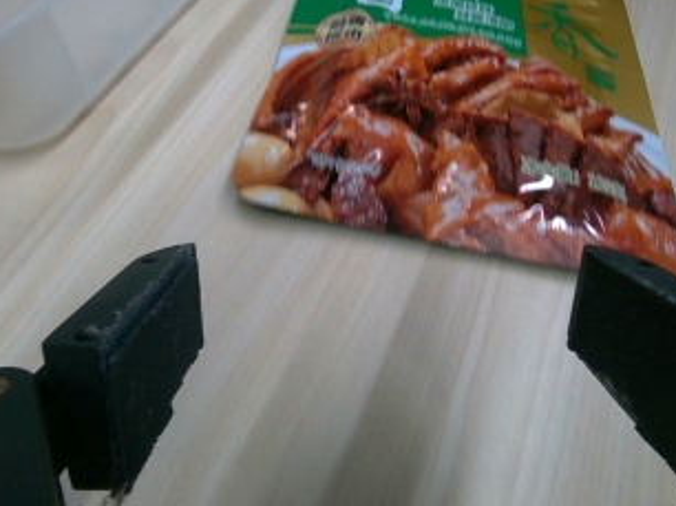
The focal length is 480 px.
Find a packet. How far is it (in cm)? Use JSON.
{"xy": [453, 127], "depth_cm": 17.6}
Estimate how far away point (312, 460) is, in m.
0.13
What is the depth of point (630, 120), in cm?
19.4
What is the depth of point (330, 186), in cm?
16.3
